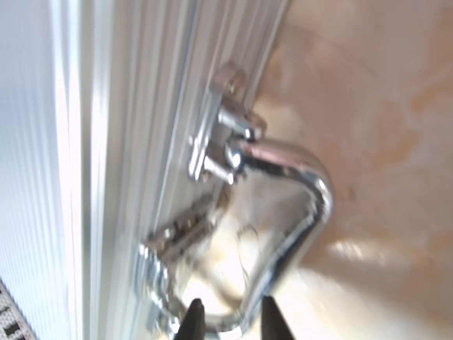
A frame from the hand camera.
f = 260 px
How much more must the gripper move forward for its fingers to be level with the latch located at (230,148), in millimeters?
8 mm
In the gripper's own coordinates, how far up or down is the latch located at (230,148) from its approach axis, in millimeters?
59 mm up
